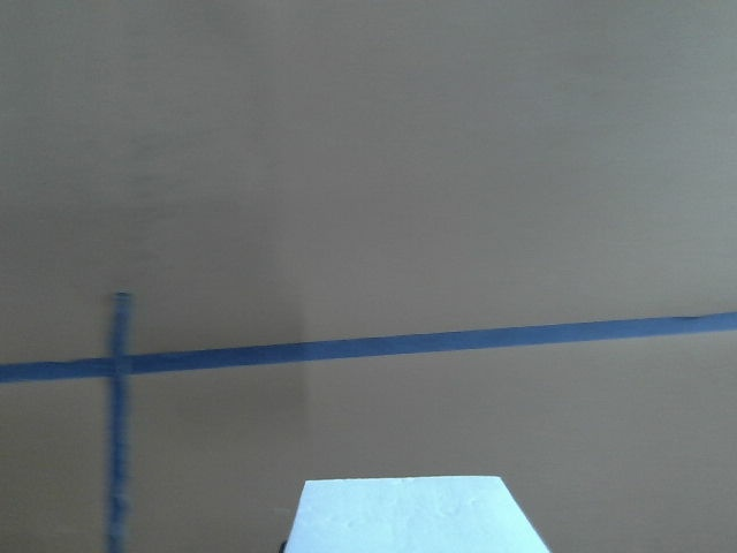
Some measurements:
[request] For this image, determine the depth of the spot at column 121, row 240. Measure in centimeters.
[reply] Around 25.9 centimeters
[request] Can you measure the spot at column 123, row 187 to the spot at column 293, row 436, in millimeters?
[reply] Around 146 millimeters
